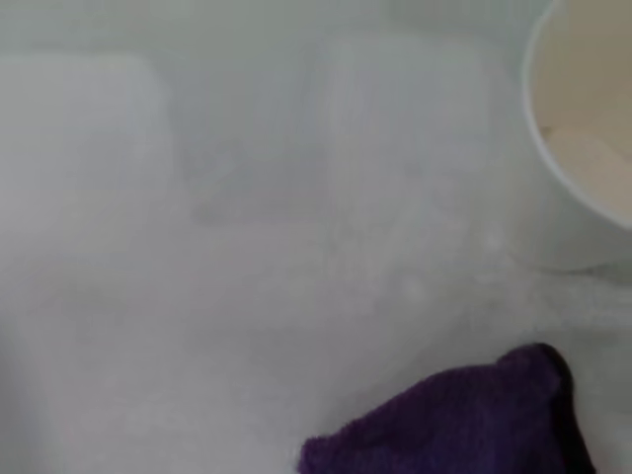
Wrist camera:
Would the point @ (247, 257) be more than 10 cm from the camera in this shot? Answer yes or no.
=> Yes
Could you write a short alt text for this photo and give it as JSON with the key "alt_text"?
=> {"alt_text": "A purple cloth and part of a white cup-like container on a pale, blurry surface"}
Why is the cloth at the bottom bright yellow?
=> It isn't yellow; it's dark purple.
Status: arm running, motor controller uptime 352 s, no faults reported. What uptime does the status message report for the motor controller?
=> 352 s
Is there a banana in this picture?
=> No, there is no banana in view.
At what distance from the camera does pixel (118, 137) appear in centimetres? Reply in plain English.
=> About 26.2 cm.
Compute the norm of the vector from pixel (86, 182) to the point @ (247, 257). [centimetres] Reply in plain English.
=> Roughly 7.7 cm in a straight line.
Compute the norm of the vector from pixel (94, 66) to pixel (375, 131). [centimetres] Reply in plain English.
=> Best guess: 13.0 cm.
